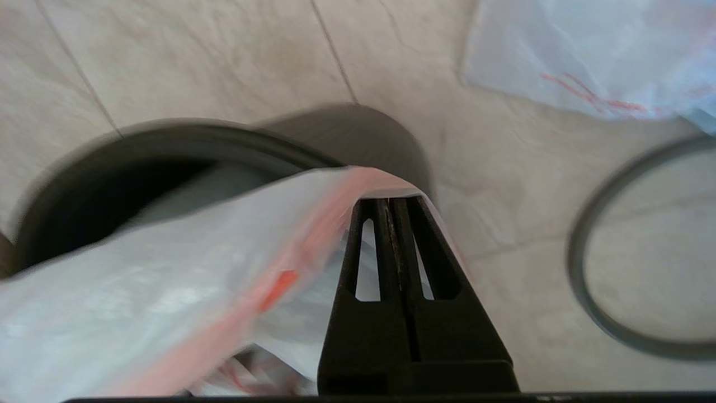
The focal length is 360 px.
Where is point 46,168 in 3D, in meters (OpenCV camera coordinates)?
(-0.457, -0.050, 0.519)

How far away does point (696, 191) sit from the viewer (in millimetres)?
369

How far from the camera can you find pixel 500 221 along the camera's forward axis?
0.421 metres

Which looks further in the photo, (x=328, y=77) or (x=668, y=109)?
(x=328, y=77)

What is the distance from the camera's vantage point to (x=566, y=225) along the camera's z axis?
1.338 ft

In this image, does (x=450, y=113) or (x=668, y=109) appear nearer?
(x=668, y=109)

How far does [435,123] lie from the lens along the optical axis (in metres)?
0.401

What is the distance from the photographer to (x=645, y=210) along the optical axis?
38.6cm

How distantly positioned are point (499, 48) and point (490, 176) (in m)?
0.142

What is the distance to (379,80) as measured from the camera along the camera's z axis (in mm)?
397

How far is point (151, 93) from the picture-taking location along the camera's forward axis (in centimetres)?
44.9

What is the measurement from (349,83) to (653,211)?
35.8 centimetres

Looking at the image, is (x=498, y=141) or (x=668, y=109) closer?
(x=668, y=109)

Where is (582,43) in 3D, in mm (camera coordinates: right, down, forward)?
(168, -120, 269)

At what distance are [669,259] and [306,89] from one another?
0.451m

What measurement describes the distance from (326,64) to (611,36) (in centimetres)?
26.4

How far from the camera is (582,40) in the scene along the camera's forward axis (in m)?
0.268

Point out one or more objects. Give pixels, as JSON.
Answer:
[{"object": "pink-orange edge band", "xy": [358, 179]}]
